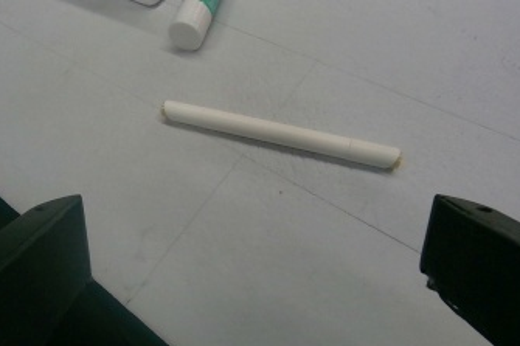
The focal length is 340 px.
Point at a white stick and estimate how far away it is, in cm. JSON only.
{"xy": [362, 151], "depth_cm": 19.1}
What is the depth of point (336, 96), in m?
0.223
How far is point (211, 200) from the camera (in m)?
0.200
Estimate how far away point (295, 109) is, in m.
0.222
